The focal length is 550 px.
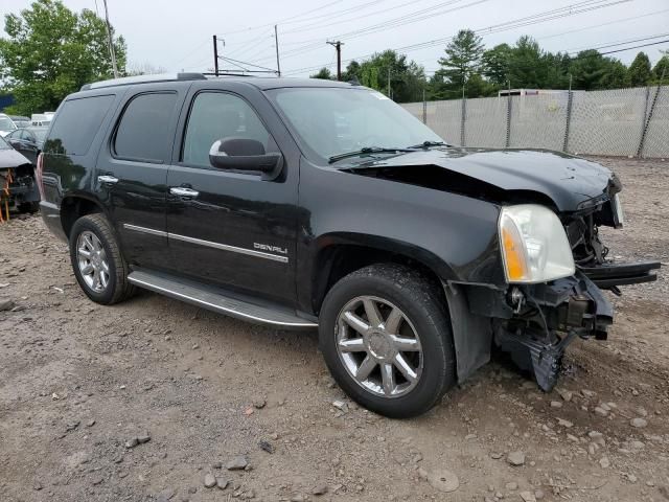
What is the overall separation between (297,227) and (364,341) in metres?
0.76

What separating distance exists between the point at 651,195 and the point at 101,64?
169 feet

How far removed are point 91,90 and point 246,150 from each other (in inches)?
101

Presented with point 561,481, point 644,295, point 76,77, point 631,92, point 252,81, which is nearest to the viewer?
point 561,481

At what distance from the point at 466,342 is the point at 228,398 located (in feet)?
4.94

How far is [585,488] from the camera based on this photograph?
2.50 m

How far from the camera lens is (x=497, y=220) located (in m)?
2.57

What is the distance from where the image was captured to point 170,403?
3330 mm

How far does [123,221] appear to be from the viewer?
4395 millimetres

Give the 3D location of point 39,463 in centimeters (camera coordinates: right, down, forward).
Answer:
(-150, 108, 279)

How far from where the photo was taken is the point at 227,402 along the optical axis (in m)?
3.33

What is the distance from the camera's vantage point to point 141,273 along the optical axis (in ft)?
14.7

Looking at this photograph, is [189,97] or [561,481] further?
[189,97]

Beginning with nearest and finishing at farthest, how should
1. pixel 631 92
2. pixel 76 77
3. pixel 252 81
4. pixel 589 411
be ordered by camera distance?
1. pixel 589 411
2. pixel 252 81
3. pixel 631 92
4. pixel 76 77

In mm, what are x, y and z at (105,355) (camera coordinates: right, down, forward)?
(-1680, 761, 4016)

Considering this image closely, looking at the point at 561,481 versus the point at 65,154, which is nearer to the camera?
the point at 561,481

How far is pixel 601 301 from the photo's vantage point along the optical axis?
9.21ft

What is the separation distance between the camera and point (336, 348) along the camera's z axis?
3.15 meters

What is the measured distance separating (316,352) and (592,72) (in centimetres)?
6737

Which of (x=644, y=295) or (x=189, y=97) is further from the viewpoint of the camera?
(x=644, y=295)

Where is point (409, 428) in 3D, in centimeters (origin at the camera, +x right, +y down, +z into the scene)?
(41, 96, 298)

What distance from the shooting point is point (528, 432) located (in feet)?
9.57

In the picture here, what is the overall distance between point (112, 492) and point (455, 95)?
249 feet
